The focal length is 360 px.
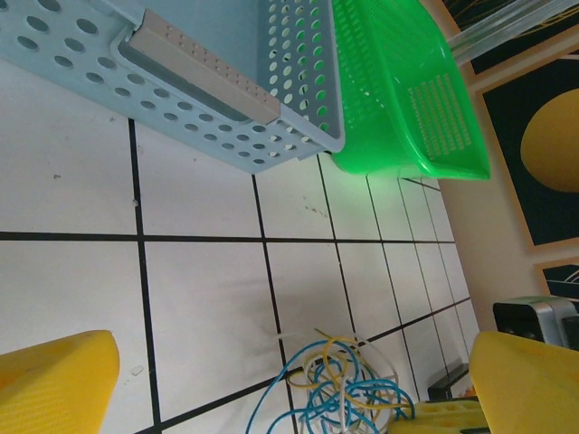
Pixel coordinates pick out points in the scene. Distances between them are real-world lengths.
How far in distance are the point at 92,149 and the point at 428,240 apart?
48.5cm

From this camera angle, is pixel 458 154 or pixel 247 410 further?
pixel 458 154

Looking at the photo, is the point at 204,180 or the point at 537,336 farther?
the point at 204,180

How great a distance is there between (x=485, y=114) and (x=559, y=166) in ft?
0.536

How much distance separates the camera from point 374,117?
33.1 centimetres

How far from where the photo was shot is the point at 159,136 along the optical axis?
232 mm

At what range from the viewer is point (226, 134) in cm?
23.0

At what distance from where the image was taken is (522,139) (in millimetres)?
653

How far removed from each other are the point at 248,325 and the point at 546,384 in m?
0.195

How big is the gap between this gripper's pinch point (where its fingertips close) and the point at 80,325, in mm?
126

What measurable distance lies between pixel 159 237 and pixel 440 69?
0.581 meters

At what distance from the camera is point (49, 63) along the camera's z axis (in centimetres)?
17.5

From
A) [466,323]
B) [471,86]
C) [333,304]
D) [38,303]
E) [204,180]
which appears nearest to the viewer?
[38,303]

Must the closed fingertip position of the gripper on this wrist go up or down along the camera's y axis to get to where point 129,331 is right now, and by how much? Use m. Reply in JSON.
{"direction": "down", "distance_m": 0.024}

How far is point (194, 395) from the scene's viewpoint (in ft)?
0.658

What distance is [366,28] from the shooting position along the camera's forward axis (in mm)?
314

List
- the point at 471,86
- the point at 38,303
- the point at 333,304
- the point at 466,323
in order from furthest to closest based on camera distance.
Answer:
the point at 471,86
the point at 466,323
the point at 333,304
the point at 38,303

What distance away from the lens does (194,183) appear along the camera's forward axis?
243mm

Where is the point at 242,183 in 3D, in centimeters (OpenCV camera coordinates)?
(-3.5, -2.8, 27.9)

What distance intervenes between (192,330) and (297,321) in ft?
0.312

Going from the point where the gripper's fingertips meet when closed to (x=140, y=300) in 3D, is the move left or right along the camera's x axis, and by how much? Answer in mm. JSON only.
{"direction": "left", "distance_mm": 81}

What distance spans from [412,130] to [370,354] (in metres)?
0.416

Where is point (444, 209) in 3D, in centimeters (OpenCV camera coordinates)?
(29.2, -1.8, 66.3)

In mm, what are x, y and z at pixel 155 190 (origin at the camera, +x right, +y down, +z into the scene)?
(-81, -18, 219)

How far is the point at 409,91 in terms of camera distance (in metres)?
0.634

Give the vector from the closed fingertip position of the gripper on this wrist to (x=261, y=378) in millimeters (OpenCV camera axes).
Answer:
(-19, 73, 146)

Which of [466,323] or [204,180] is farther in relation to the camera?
[466,323]
